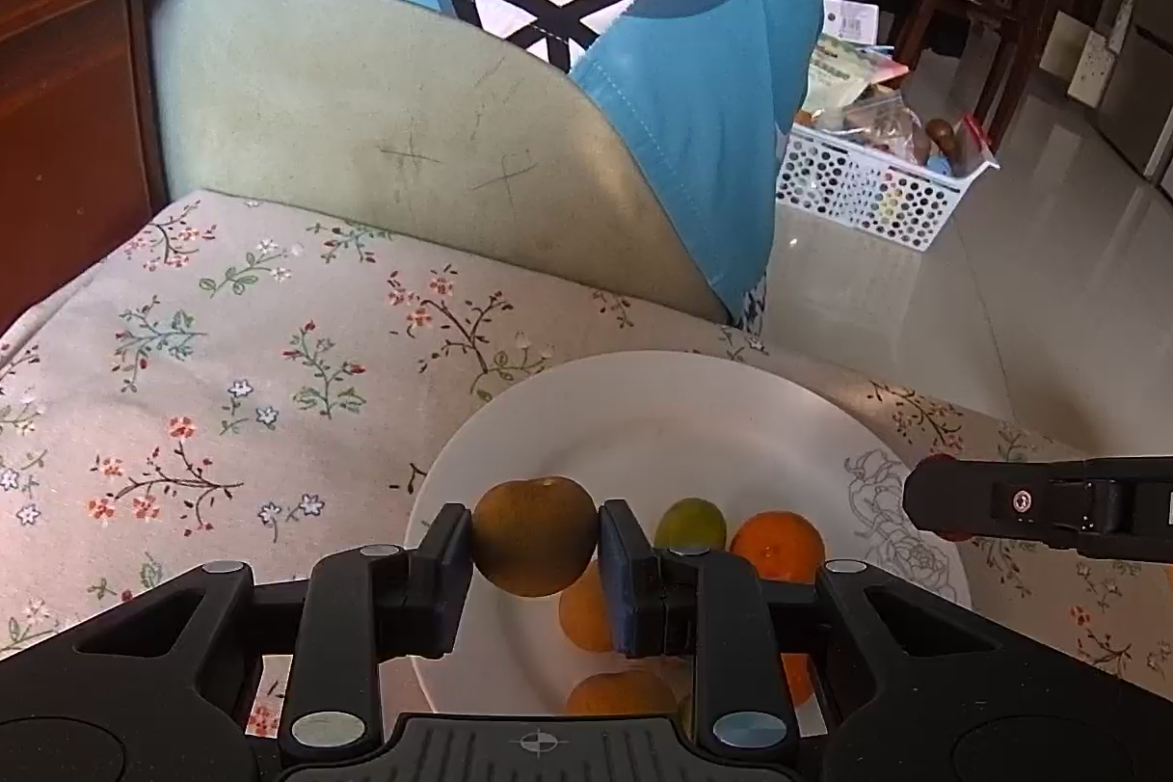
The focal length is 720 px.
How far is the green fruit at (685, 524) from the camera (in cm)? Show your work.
Actual size: about 2.3 cm
Endpoints: (656, 526), (726, 522)
Size in pixels = sqrt((726 - 656)^2 + (526 - 522)^2) = 70 px
Depth = focal length * actual size / size in pixels = 720 * 2.3 / 70 = 23.7 cm
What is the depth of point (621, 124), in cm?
28.2
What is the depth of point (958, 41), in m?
1.98
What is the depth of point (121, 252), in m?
0.32
